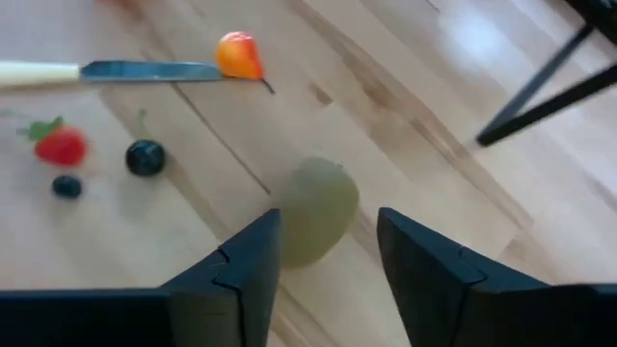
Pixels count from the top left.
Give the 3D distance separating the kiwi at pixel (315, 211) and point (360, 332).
8.9 centimeters
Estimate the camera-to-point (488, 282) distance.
6.0 centimeters
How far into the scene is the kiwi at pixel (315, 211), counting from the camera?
18.5 centimeters
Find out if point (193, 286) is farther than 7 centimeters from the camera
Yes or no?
no
